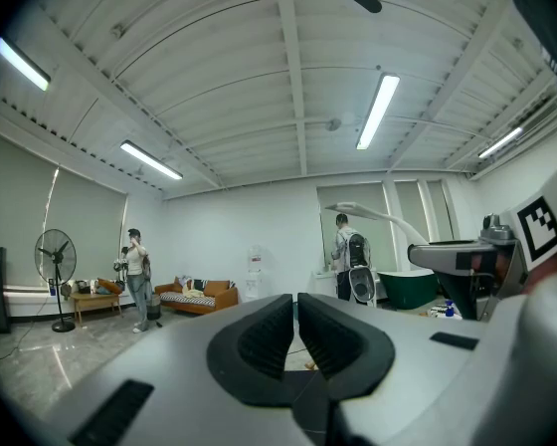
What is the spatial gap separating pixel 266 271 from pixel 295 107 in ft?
8.641

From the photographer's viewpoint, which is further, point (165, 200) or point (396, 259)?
point (165, 200)

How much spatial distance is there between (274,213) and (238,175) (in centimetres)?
112.6

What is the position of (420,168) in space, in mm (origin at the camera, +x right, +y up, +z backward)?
(3101, 1182, -2366)

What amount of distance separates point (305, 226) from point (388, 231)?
1719 millimetres

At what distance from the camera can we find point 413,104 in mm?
1146

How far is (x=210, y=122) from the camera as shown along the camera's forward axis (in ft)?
5.382

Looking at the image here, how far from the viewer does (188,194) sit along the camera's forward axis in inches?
130.18

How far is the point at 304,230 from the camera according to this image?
9.221ft

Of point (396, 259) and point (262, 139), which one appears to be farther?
point (396, 259)

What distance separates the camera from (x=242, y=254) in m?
2.944

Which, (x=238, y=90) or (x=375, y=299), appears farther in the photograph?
(x=375, y=299)

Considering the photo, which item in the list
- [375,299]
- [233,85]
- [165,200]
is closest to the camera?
[233,85]

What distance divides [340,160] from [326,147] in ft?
1.887

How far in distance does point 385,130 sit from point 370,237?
1.946 metres

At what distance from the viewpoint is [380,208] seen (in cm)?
269.4

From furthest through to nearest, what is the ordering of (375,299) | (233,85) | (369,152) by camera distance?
(369,152), (375,299), (233,85)

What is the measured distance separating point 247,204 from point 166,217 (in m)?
2.308

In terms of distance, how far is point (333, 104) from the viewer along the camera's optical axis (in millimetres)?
1404

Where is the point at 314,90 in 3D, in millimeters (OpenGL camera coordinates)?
(364, 1420, -1239)

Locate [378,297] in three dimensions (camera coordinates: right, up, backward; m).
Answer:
(1.827, -1.406, -2.291)

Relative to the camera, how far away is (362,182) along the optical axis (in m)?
2.787

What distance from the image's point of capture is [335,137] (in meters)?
2.008
